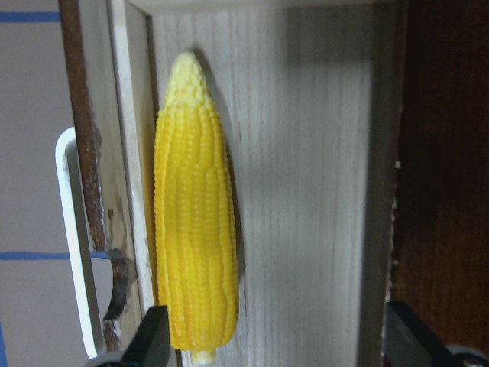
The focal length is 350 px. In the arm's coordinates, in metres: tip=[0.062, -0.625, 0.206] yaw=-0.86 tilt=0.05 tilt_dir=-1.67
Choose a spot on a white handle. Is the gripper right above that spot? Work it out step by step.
White handle: pixel (66, 154)
Where the gripper would land: (260, 245)
Error right in the picture ≈ -0.117 m
Error up in the picture ≈ 0.070 m
Picture right, in the arm's axes = (cos(yaw), sin(yaw)) = (cos(-0.86), sin(-0.86)) = (0.652, -0.758)
Picture up, in the arm's axes = (-sin(yaw), cos(yaw)) = (0.758, 0.652)
Move = error right * picture right + error up * picture up = -0.117 * (0.652, -0.758) + 0.070 * (0.758, 0.652) = (-0.023, 0.134) m
New position = tip + move = (0.062, -0.625) + (-0.023, 0.134) = (0.039, -0.491) m
Distance to move = sqrt((-0.023)^2 + 0.134^2) = 0.136 m
Lined up (within 0.02 m)? 0.136 >= 0.02, so no
